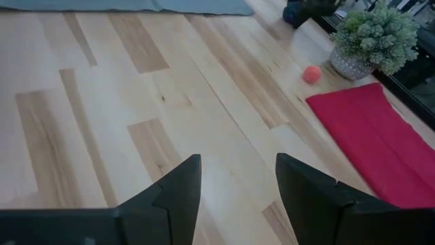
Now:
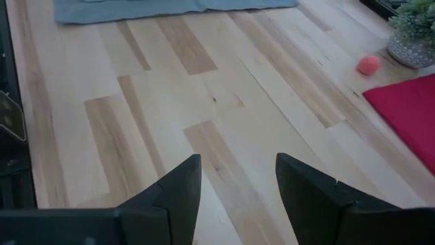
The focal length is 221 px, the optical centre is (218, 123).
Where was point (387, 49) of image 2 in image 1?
[329, 61]
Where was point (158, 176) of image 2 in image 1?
[96, 174]
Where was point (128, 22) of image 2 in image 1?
[76, 15]
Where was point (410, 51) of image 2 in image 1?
[347, 64]
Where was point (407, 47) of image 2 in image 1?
[344, 60]
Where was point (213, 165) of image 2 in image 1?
[156, 163]
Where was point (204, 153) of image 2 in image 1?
[148, 151]
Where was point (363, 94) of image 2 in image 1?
[306, 100]
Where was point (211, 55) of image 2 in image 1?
[164, 55]
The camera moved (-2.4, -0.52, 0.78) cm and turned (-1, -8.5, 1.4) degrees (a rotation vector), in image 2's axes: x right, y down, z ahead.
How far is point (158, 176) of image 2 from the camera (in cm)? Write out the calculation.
In image 1: (96, 174)
Lens distortion: small
With the camera's turn undone = (96, 174) rotated by (1, 8.5, -1.4) degrees = (137, 169)
Shift in x = 137 - 158 = -21 px
Pixels from centre = 137 - 218 = -81 px
Depth = (focal length × move right - pixels from centre × move ahead) / shift = (221 × (-2.4) - (-81) × 0.78) / (-21) = (-530.4 - (-63.18)) / (-21) = -467.22 / (-21) = 22.2 cm
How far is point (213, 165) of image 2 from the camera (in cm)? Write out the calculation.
In image 1: (156, 163)
Lens distortion: small
With the camera's turn undone = (156, 163) rotated by (1, 8.5, -1.4) degrees = (191, 159)
Shift in x = 191 - 213 = -22 px
Pixels from centre = 191 - 218 = -27 px
Depth = (focal length × move right - pixels from centre × move ahead) / shift = (221 × (-2.4) - (-27) × 0.78) / (-22) = (-530.4 - (-21.06)) / (-22) = -509.34 / (-22) = 23.2 cm
